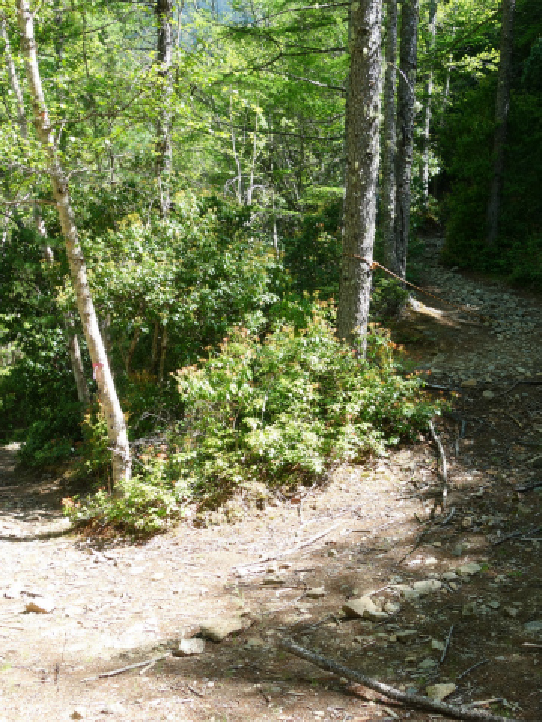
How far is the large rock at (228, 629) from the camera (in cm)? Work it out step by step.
Opposite edges: (199, 628), (251, 624)
Physical span ≈ 35.0 cm
Span in the image = √((251 − 199)² + (628 − 624)²) = 52 px
Focal length ≈ 540 px
Depth = focal length × physical span ÷ span in the image = 540 × 35.0 ÷ 52 = 363.5 cm
